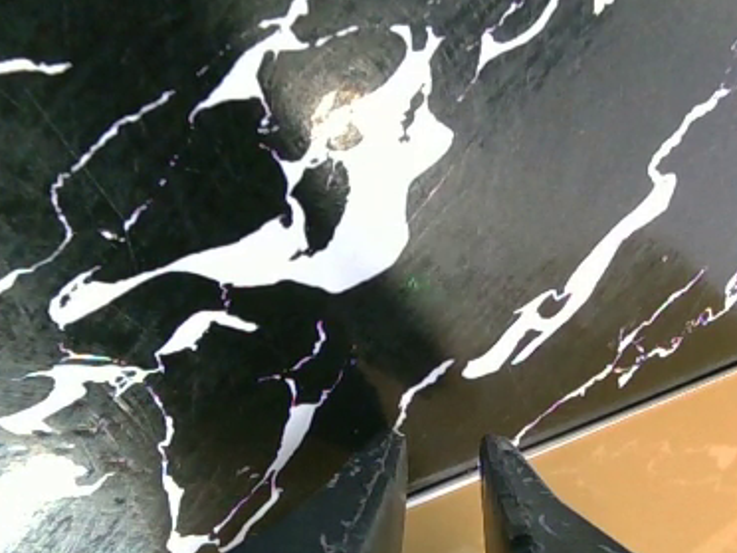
(1) From the camera's point of view, how much farther is the spot at (537,407) than the spot at (623,119) (cm)? Roughly is fine. Don't use digits.
Solution: Four centimetres
(2) Calculate the distance from the spot at (379,494) to the spot at (141,300). In cm, please. Roughly is fine. Don't use digits.
Solution: Four centimetres
(3) Say the depth of the spot at (379,494). In cm, please. Roughly is fine. Don't use digits.
Solution: Eleven centimetres
(4) What's the 3D distance the spot at (212,80) to the spot at (36,117) (cm)? Roughly is fine. Don't use digits.
Solution: Two centimetres
